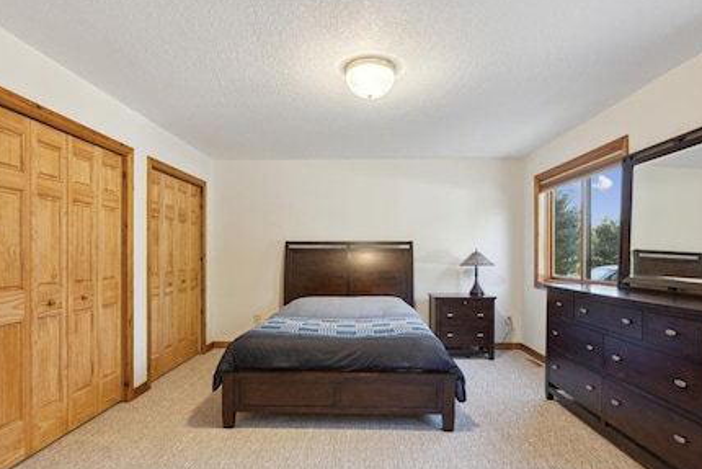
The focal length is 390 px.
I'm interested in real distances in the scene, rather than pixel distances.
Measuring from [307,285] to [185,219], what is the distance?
63.9 inches

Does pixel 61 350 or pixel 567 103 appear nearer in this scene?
pixel 61 350

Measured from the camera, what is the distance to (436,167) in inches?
200

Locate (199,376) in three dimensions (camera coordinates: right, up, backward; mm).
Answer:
(-1528, -1449, -3846)

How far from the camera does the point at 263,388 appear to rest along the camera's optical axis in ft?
8.87

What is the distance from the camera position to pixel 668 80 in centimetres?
270

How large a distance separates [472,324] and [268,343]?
263cm

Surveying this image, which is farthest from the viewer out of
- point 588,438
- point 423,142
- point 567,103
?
point 423,142

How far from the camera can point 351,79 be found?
2.53 metres

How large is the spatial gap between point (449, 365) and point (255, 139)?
9.94ft

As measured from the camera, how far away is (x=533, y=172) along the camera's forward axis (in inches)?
188

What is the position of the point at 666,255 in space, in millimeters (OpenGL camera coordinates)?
(2142, -154, -2615)

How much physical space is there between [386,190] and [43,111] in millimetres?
3515

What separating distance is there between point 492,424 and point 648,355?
115 centimetres

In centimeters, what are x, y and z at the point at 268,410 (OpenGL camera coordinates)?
(-59, -127, -269)

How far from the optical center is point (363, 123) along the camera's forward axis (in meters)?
3.73

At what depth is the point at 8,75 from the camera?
2265 millimetres

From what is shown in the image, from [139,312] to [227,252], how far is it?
1772 mm

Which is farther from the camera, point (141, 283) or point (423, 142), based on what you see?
point (423, 142)

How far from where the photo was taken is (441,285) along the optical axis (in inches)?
196

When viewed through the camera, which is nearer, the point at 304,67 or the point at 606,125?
the point at 304,67

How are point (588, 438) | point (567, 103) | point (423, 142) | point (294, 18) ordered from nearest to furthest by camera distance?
point (294, 18) < point (588, 438) < point (567, 103) < point (423, 142)

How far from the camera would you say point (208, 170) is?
502cm
